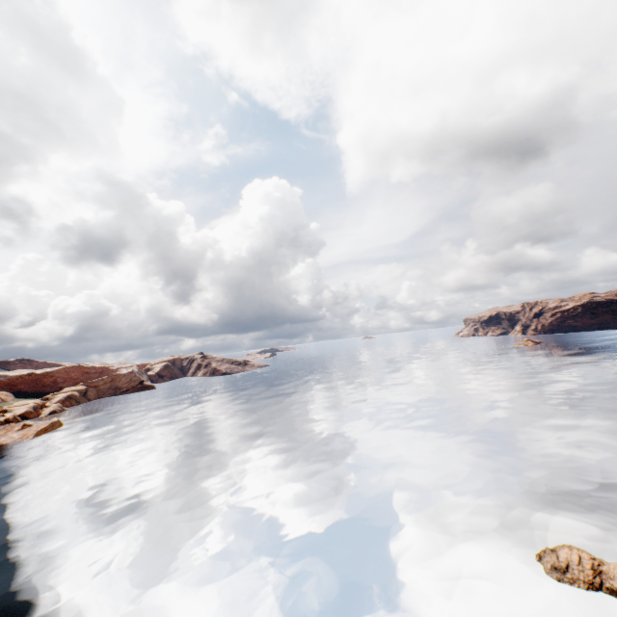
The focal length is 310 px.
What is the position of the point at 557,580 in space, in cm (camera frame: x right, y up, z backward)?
(1094, -1195, -1354)

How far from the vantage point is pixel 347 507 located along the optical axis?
21.1 meters

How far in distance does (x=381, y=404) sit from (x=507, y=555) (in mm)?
32996

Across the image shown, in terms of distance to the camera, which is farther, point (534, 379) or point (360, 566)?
point (534, 379)

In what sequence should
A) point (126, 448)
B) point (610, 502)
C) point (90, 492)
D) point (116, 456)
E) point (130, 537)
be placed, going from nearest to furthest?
point (610, 502) → point (130, 537) → point (90, 492) → point (116, 456) → point (126, 448)

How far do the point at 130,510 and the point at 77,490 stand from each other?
9.82m

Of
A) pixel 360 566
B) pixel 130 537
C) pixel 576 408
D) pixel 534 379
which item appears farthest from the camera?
pixel 534 379

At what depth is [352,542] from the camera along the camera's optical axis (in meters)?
17.6

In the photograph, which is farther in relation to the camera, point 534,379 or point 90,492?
point 534,379

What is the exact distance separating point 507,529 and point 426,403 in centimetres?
2910

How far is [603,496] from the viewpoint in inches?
749

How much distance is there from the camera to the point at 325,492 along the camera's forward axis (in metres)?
23.6

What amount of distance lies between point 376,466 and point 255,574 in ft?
45.6

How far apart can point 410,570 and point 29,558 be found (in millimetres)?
23608

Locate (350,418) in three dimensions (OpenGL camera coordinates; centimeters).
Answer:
(575, -1513, -4228)

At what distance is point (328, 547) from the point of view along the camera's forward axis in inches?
687

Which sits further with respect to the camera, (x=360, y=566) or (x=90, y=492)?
(x=90, y=492)

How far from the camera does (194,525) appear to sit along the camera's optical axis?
69.6ft

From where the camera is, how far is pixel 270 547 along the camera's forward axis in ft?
59.1

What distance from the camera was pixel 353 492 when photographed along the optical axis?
75.7 ft

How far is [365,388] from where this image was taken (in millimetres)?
62000

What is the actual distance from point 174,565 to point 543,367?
230 ft

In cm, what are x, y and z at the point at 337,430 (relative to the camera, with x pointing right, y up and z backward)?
(361, -1498, -3791)
